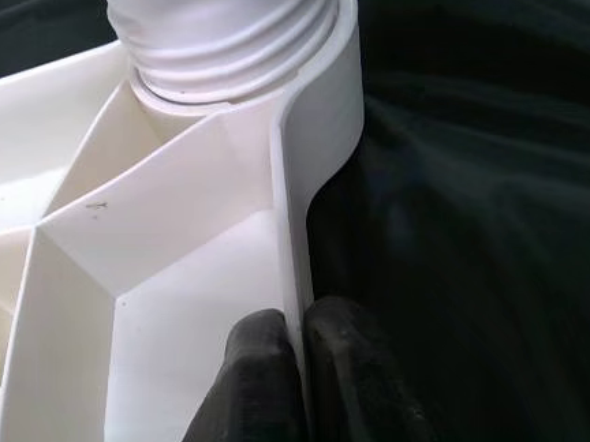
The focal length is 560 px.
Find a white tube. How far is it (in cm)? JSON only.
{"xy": [215, 32], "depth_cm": 11.1}
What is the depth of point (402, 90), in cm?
13.0
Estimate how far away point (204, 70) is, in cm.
11.8
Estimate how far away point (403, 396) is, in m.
0.07
